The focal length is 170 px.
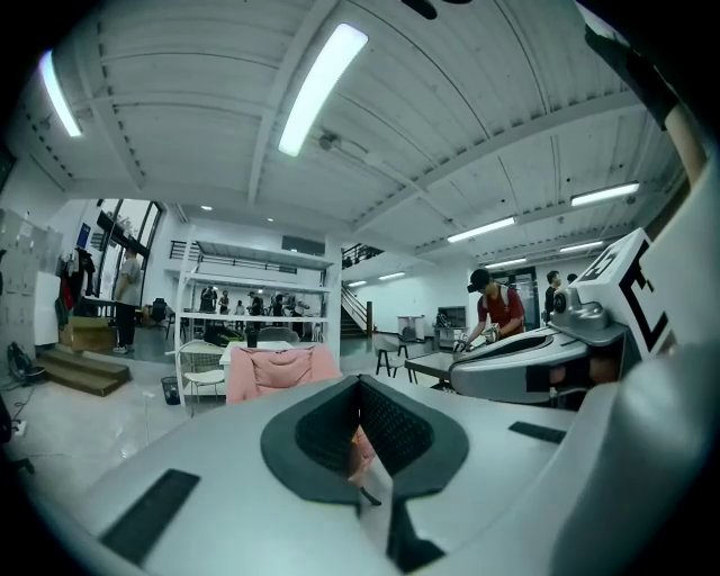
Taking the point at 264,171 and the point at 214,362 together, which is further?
the point at 264,171

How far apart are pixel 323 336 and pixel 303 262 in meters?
1.27

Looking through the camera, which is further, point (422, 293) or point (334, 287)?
point (422, 293)

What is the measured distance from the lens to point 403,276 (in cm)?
584.6

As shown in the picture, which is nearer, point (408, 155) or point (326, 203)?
point (408, 155)

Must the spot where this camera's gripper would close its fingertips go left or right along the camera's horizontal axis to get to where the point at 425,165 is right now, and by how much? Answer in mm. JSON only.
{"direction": "right", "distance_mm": 862}

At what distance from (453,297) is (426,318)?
1.05 meters

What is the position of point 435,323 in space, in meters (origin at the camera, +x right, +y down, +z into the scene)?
(2.270, 0.992, 4.735)

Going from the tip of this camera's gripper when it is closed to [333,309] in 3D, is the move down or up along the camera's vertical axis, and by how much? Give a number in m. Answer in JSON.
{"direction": "down", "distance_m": 0.275}

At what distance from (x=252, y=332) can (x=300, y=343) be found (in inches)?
62.04

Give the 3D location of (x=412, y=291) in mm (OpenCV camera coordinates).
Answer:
(1775, 66, 5535)

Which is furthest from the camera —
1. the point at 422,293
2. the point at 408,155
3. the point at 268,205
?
the point at 422,293

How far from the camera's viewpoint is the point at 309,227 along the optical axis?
2958 millimetres

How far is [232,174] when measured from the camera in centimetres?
180.5

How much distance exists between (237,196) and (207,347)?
7.463 feet

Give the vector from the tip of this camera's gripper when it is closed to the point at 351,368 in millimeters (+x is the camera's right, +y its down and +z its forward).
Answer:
(-164, 1557, 3189)

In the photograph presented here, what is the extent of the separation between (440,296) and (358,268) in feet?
9.29

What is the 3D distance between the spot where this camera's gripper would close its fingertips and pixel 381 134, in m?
2.21

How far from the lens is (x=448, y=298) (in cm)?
470.4

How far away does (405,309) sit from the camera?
559.2 cm

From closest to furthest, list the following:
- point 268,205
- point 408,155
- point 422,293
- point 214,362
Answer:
point 214,362
point 408,155
point 268,205
point 422,293

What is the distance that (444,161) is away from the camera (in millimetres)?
1734

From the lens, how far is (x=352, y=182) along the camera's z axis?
224.1cm

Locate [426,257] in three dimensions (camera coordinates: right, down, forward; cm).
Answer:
(201.5, -98.2, 481.3)

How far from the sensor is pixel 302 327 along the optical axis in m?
4.53

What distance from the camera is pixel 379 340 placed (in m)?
2.48

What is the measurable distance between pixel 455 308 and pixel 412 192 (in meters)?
3.62
